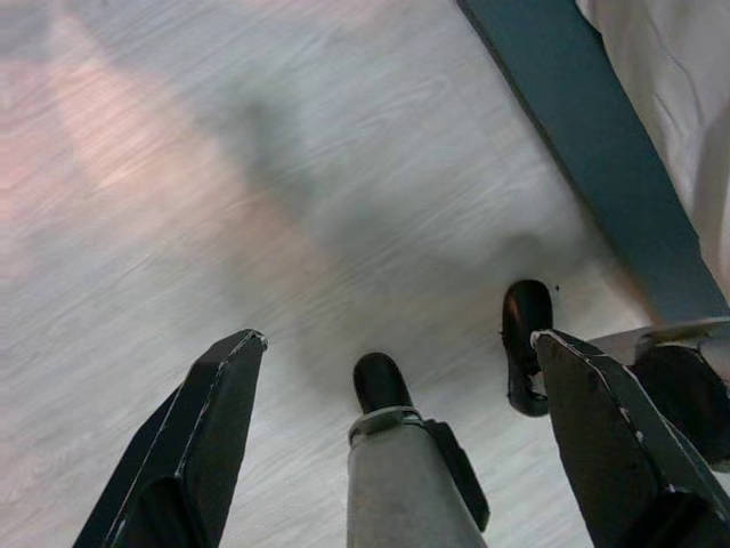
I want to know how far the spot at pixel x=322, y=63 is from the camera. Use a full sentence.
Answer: The depth of the spot at pixel x=322, y=63 is 64.5 cm.
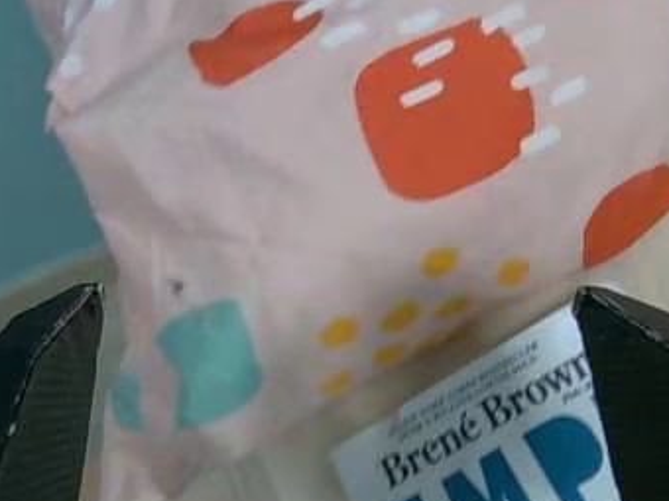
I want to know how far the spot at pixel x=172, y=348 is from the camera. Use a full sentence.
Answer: The depth of the spot at pixel x=172, y=348 is 30.0 cm.
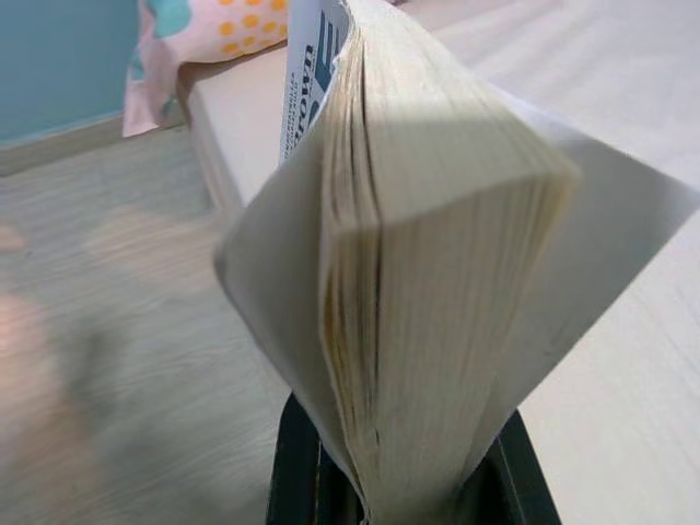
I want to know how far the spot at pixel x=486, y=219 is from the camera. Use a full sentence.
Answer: The depth of the spot at pixel x=486, y=219 is 6.0 cm.
